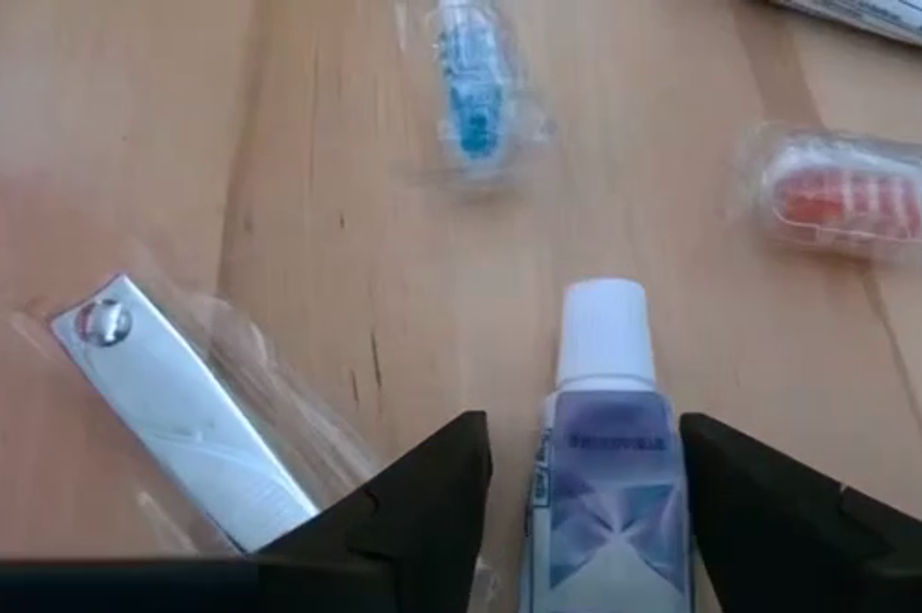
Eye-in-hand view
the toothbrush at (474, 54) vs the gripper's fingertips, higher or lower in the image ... Higher.
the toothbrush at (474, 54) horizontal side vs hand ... Left.
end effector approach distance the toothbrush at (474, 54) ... 5.3 centimeters.
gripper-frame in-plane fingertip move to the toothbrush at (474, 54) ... 2.3 centimeters left; 7.0 centimeters up.
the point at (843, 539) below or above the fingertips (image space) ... Below.
